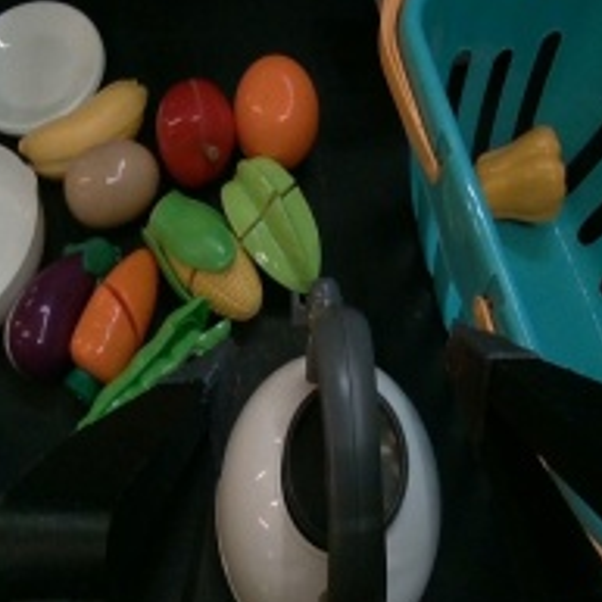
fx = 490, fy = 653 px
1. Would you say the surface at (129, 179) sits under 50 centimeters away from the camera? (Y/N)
Y
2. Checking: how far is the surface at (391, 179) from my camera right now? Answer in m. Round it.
I'd say 0.34 meters.
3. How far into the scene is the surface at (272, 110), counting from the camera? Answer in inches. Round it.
Its depth is about 12 inches.
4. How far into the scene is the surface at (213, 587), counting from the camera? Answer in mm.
253 millimeters, roughly.
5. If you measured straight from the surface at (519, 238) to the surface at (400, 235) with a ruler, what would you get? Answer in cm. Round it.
Just about 8 centimeters.
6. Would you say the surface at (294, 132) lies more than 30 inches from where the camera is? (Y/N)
N
